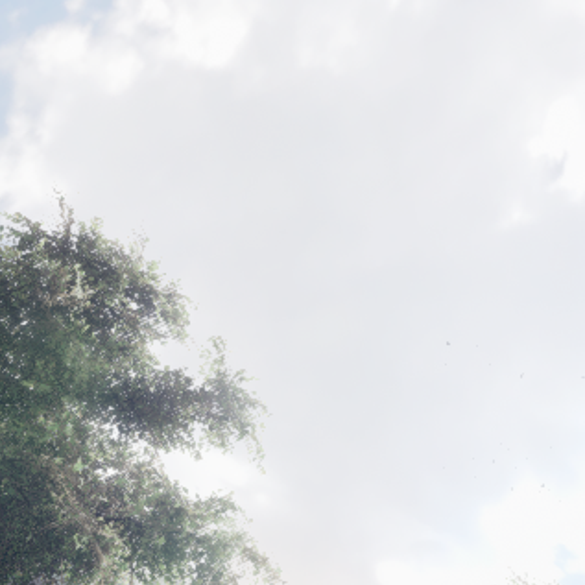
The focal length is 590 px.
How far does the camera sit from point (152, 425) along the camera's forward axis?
27.1ft

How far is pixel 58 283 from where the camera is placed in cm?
612

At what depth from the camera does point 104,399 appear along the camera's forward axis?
6.98 meters

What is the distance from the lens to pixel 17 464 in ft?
16.8

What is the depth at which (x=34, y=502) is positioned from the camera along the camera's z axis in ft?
16.3

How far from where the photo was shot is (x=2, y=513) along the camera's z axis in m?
4.90

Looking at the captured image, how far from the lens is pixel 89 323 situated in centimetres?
717
